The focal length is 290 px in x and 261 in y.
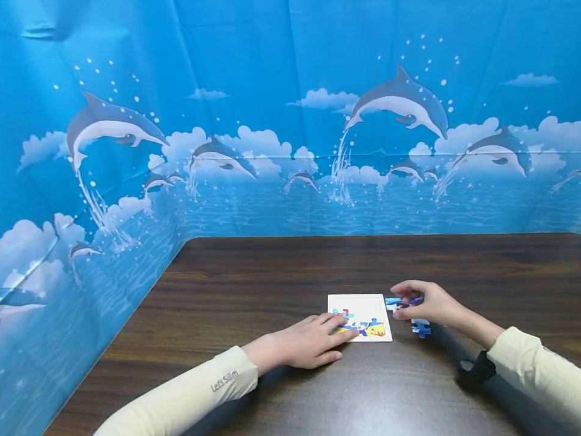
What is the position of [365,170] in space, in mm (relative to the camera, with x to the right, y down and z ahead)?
(166, -116, 621)

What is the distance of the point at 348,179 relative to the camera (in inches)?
25.35

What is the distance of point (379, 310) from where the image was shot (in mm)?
531

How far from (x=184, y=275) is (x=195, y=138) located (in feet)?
1.169

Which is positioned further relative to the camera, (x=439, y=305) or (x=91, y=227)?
(x=91, y=227)

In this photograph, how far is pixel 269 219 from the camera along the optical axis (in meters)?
0.753

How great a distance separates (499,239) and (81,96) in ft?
3.018

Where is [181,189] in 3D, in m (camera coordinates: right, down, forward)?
(-0.272, -0.080, 0.743)

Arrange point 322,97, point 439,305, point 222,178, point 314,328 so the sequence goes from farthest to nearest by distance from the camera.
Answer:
point 222,178
point 322,97
point 314,328
point 439,305

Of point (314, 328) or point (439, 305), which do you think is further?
point (314, 328)

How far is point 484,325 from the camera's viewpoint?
0.362 m

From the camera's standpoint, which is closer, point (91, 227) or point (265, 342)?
point (265, 342)

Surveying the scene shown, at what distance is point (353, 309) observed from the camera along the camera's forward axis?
537 mm

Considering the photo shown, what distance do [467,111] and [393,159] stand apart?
0.526 ft

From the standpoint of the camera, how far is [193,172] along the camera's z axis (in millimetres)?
699

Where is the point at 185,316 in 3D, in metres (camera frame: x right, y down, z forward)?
(-0.207, 0.218, 0.588)

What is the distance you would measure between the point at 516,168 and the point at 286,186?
1.607 feet

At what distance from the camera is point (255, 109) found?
1.890 feet

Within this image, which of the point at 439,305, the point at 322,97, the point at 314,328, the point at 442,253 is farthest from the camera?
the point at 442,253

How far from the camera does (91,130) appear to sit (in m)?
0.533

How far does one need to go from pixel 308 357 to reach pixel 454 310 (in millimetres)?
225

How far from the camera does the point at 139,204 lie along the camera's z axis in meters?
0.649

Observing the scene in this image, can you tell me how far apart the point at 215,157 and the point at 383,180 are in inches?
15.11
